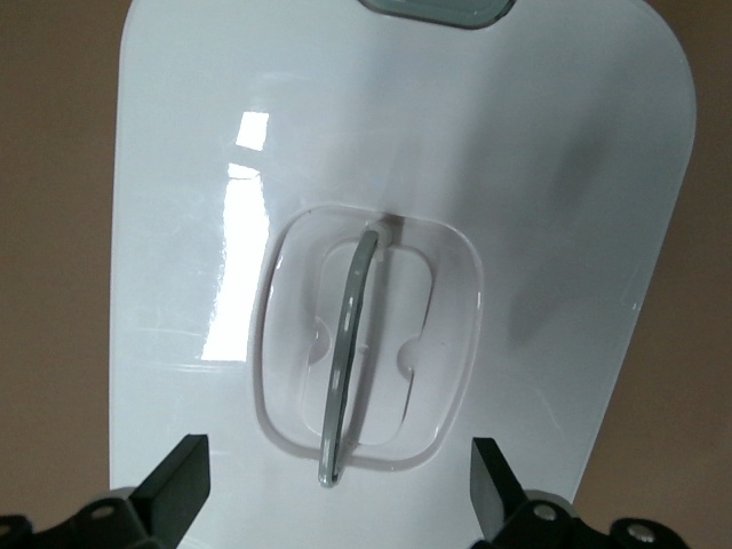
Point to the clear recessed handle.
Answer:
[350, 355]

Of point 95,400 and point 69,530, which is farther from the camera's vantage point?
point 95,400

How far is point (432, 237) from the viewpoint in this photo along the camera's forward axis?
190 mm

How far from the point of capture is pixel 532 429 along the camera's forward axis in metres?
0.212

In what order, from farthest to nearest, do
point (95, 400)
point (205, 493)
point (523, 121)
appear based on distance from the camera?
point (95, 400) > point (523, 121) > point (205, 493)

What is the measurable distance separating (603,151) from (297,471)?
204mm

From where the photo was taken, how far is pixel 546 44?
0.171 metres

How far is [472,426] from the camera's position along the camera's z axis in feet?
0.695

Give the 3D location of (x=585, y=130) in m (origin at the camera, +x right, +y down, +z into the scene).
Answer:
(0.087, -0.060, 0.178)

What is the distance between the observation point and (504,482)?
4.69 inches

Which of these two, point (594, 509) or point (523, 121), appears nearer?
point (523, 121)

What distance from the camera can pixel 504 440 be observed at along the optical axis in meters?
0.213

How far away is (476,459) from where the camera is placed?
0.140 meters

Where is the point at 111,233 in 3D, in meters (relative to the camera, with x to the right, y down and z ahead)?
(-0.118, -0.021, 0.201)

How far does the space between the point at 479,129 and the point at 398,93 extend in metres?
0.036

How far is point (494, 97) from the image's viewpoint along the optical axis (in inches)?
6.92

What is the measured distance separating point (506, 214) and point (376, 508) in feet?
0.525

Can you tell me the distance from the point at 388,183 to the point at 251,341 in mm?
96
